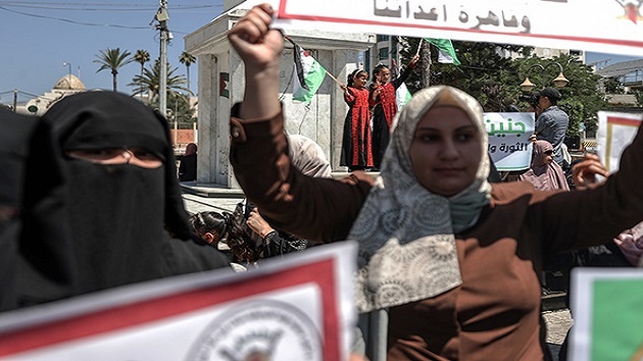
Q: distance between the white and red placard near [489, 3] and the woman wearing black niqab near [122, 194]? 0.82 meters
What's the camera's distance to the white and red placard near [489, 3]? 1.77 meters
